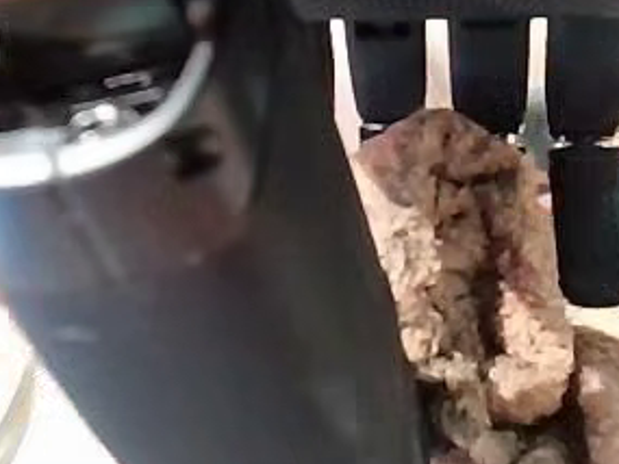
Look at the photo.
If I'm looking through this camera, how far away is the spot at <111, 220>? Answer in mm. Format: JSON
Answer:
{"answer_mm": 55}
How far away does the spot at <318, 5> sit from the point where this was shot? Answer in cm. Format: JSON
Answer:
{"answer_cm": 8.1}
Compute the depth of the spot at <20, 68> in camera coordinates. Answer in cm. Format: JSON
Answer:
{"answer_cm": 6.2}
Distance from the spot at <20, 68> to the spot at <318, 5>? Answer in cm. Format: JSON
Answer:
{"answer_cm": 3.5}
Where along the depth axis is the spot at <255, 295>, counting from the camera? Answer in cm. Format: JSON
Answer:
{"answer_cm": 6.2}
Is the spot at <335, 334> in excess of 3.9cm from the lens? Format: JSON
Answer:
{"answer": true}
